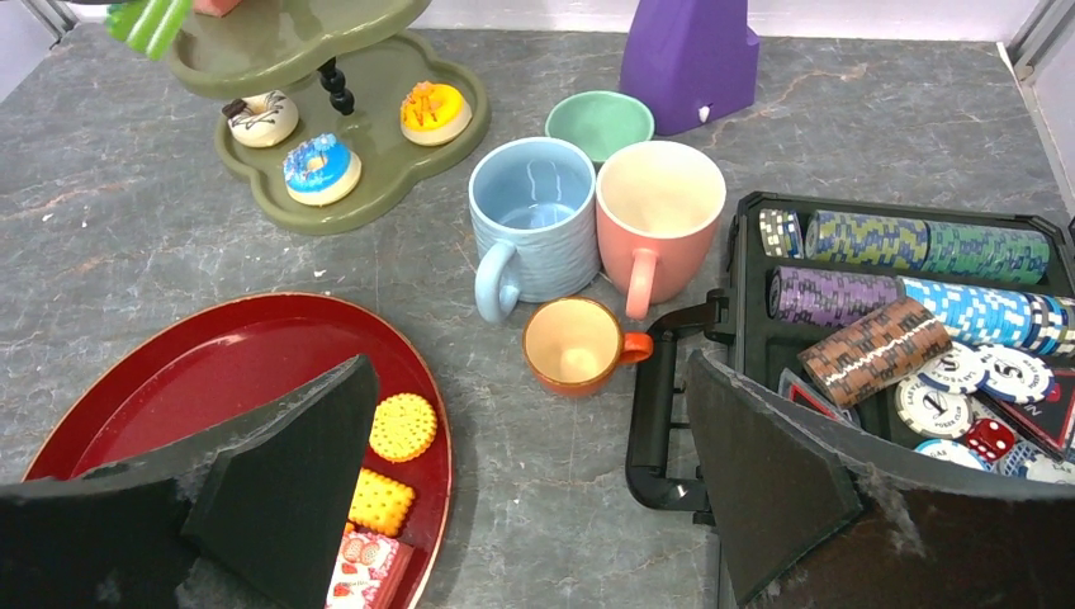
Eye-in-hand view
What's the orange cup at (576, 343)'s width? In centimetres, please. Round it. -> approximately 6cm
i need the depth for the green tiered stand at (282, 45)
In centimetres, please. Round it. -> approximately 40cm
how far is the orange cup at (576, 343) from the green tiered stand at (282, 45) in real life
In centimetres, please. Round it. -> approximately 31cm
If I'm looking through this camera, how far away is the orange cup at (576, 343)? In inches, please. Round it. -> approximately 14in
